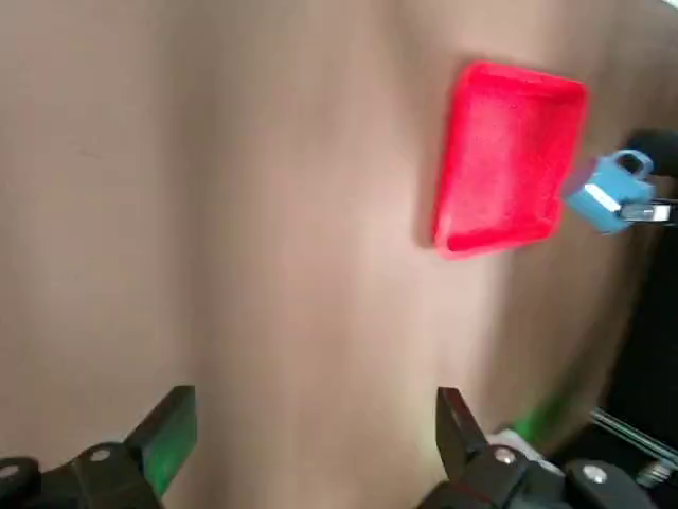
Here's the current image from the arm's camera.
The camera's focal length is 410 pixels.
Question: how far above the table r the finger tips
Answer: The drop is 10.9 inches.

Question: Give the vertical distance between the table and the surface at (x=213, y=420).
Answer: It's 0.0 inches up.

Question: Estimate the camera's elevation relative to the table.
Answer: It's 15.1 inches up.

